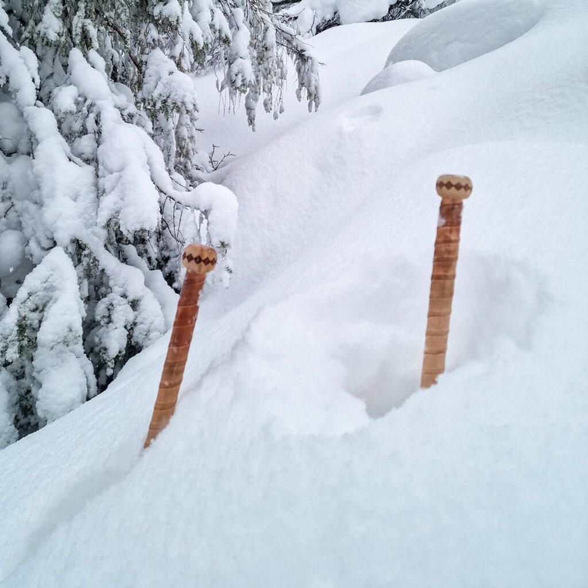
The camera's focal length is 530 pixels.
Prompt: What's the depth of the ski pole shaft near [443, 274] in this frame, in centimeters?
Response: It's 71.1 centimeters away.

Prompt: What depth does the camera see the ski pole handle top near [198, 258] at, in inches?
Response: It's 28.4 inches away.

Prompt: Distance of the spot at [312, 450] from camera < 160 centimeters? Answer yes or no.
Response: Yes

